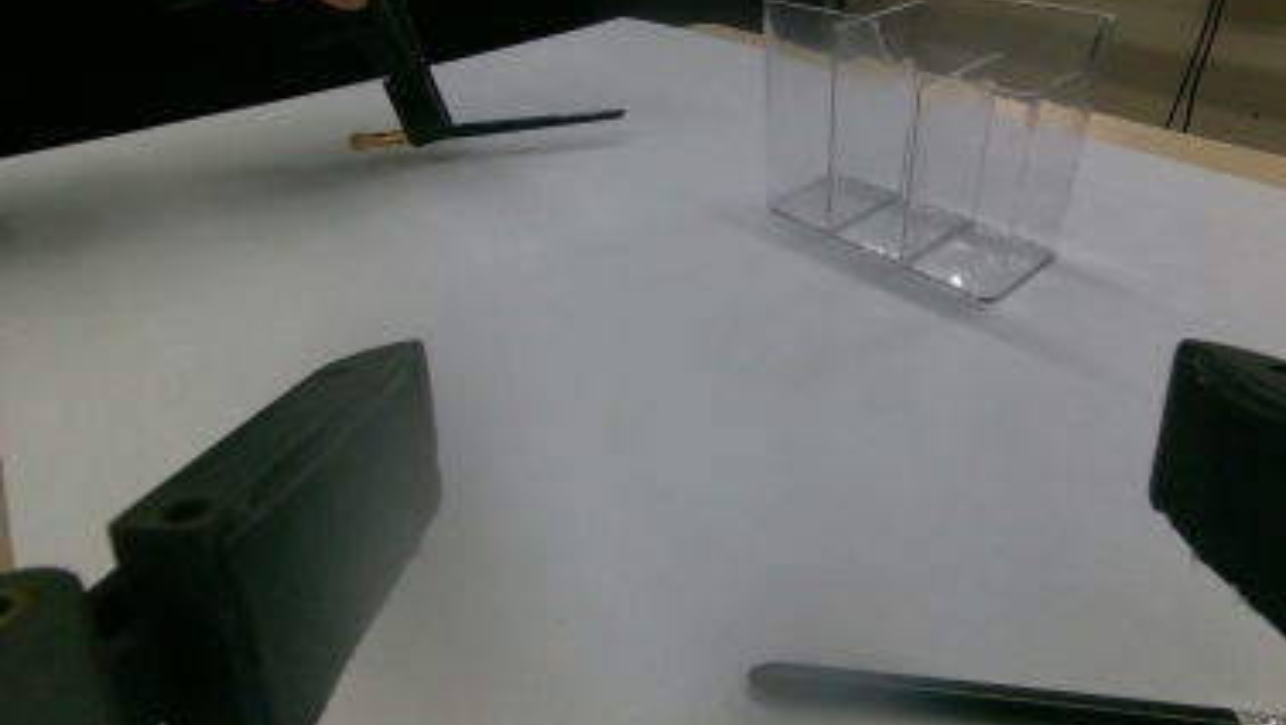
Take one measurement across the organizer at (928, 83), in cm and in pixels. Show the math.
Physical size ≈ 13.0 cm
Edge pixels: (767, 115), (1075, 160)
Size in the image = √((1075 - 767)² + (160 - 115)²) = 311 px
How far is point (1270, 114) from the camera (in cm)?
128.8
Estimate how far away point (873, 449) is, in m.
0.23
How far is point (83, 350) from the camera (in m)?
0.29
